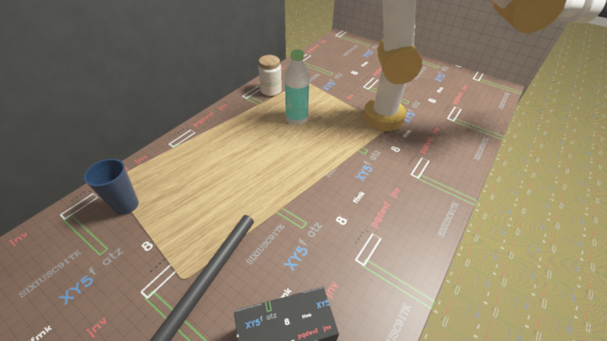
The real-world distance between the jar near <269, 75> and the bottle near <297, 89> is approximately 15 cm.
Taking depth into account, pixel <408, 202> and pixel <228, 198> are 38 cm apart.
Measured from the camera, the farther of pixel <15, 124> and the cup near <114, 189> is pixel <15, 124>.
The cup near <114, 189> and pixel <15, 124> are 43 cm apart.
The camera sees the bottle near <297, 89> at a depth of 74 cm.
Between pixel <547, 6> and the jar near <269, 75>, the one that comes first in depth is pixel <547, 6>.
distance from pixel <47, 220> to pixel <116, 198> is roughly 17 cm
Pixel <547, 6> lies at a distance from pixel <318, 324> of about 65 cm.
